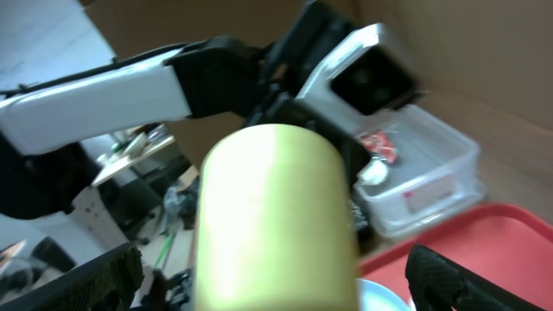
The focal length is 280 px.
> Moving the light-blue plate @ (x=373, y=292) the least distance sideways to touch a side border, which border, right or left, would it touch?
right
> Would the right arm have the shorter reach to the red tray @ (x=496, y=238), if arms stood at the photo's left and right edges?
yes
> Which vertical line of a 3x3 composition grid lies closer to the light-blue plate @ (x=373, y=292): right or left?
right
